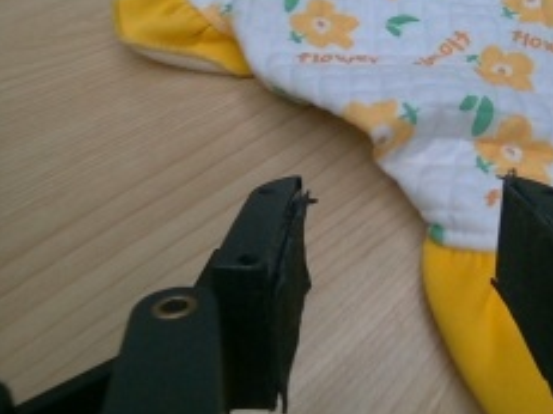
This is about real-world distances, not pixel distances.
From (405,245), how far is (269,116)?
0.078 meters

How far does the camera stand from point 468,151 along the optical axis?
172mm

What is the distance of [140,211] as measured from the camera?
7.59 inches

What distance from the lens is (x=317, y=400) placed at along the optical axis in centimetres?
15.0

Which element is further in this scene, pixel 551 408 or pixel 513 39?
pixel 513 39

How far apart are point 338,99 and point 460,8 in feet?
0.256

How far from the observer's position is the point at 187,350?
0.063 metres

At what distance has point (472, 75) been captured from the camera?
0.609ft

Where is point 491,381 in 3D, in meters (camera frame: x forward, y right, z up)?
(0.139, 0.060, -0.049)

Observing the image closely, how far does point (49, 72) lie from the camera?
23.8 centimetres

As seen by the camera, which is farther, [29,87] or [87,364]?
[29,87]

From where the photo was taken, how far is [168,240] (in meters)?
0.185

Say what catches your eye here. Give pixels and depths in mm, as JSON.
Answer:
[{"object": "dress", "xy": [513, 82], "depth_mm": 187}]

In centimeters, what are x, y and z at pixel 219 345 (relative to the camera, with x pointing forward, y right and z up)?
(6.3, -0.6, -1.6)

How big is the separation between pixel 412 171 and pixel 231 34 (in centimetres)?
10.5

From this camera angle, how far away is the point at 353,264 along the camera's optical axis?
0.563ft

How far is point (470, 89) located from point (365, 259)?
2.76 inches

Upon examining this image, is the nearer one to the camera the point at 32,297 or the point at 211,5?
the point at 32,297
